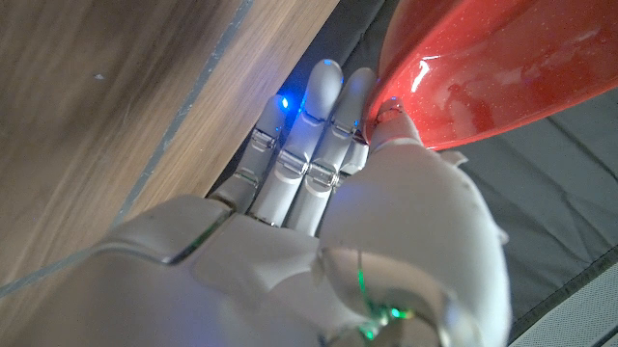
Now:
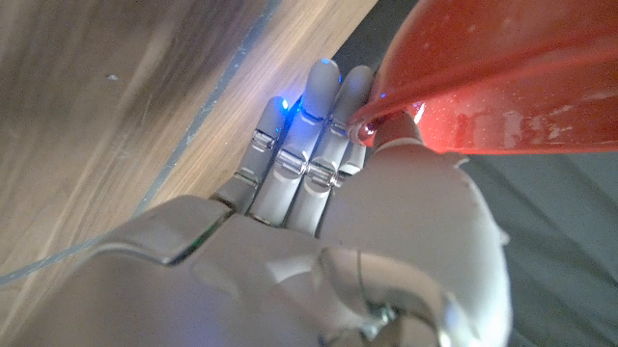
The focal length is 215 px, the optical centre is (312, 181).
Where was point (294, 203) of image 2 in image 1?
moved
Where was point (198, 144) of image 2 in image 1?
[175, 150]
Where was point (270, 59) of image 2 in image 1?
[240, 64]
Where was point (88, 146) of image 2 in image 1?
[69, 149]
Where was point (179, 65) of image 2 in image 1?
[158, 67]
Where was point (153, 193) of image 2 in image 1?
[129, 204]
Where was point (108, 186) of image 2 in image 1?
[86, 194]
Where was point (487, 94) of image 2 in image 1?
hidden
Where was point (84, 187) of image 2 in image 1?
[62, 195]
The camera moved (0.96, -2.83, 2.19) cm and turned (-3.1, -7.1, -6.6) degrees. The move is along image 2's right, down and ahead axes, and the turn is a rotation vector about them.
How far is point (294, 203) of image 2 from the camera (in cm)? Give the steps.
In image 1: it moved, so can't triangulate
Estimated depth ≈ 11.1 cm
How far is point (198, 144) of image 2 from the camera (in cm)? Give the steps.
In image 1: (175, 150)
Lens distortion: small
Without the rotation = (175, 150) rotated by (3.1, 7.1, 6.6) degrees = (213, 127)
Disparity in y = 127 - 144 = -17 px
Pixels from centre = 127 - 181 = -54 px
Depth = (focal length · move down - pixels from centre · move ahead) / disparity = (215 · (-2.83) - (-54) · 2.19) / (-17) = (-608.45 - (-118.26)) / (-17) = -490.19 / (-17) = 28.8 cm
